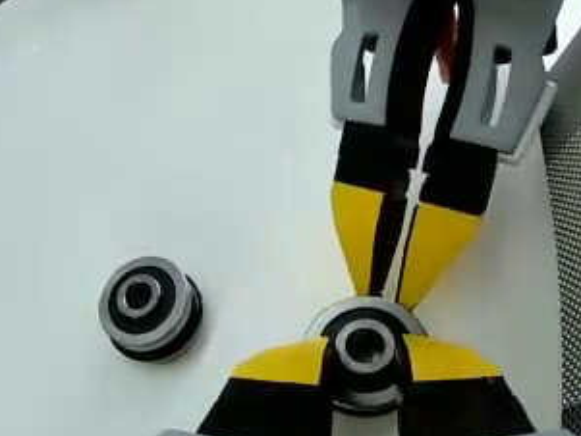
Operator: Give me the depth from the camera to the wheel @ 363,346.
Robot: The camera depth at the wheel @ 363,346 is 13.7 cm.
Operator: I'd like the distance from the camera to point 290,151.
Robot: Along the camera's viewing axis, point 290,151 is 22.6 cm out.
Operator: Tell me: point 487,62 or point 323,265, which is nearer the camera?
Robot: Between point 323,265 and point 487,62, the nearer to the camera turns out to be point 487,62.
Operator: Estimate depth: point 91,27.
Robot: The distance between the lens and point 91,27 is 44.7 cm.
